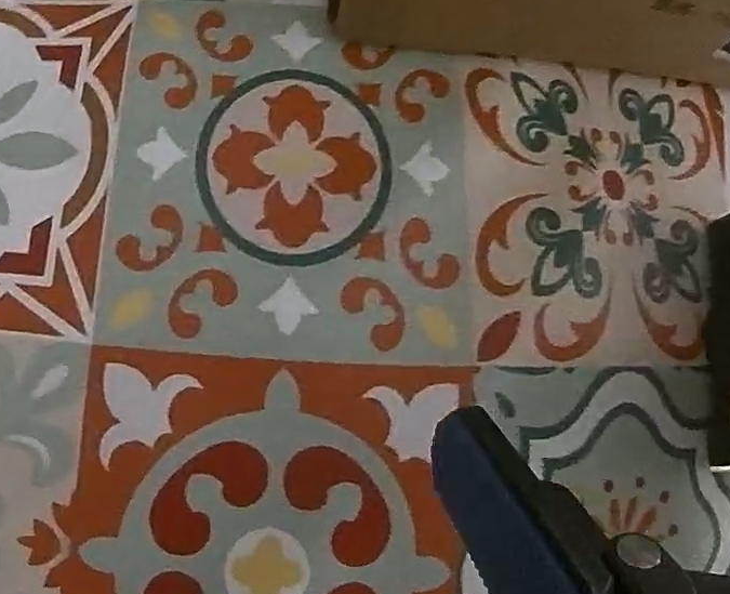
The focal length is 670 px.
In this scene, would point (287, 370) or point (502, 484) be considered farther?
point (287, 370)

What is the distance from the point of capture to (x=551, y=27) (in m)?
0.168

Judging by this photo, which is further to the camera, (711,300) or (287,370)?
(711,300)

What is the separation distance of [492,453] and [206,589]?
80 millimetres

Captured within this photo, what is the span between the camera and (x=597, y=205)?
18.0 cm

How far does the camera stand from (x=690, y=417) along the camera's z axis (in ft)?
0.567

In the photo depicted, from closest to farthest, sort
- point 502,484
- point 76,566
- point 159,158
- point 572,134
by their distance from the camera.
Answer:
point 502,484 → point 76,566 → point 159,158 → point 572,134

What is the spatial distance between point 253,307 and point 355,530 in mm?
59

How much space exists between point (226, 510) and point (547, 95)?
0.467 feet

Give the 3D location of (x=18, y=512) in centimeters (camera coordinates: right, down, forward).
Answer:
(-7.9, 5.4, 13.7)

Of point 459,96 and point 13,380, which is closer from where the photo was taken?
point 13,380

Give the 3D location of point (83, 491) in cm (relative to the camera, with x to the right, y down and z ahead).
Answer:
(-6.3, 4.7, 14.1)

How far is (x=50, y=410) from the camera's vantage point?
144mm

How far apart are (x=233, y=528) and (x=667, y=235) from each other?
0.143m

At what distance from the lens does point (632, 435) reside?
0.168m

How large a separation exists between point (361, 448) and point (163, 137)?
0.304 feet

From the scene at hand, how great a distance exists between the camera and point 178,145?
163 millimetres

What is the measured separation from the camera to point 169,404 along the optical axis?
149 millimetres

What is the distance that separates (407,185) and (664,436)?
0.328 ft

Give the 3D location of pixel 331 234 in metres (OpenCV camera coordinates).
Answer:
(-0.008, -0.015, 0.165)

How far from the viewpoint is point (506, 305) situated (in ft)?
0.554

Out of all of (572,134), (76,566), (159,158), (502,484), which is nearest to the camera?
(502,484)

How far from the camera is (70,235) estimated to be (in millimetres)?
153
